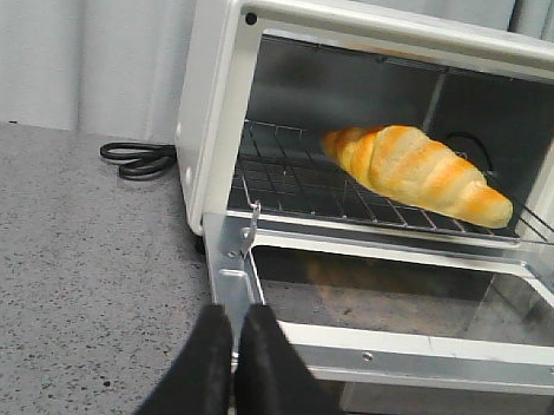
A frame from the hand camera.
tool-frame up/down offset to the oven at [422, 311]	Down 6.9 in
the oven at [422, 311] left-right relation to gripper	Right
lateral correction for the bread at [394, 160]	Right
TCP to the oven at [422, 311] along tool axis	11.1 in
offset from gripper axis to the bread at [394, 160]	Right 4.8 in and down 2.6 in
